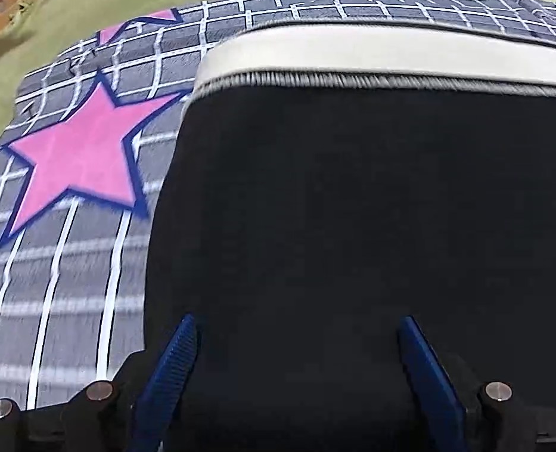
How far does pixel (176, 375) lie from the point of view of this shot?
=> roughly 91 mm
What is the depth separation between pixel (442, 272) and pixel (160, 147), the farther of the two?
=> roughly 123 mm
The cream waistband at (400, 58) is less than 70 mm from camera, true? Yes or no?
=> no
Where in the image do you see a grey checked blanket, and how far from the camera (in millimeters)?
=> (67, 287), 176 mm
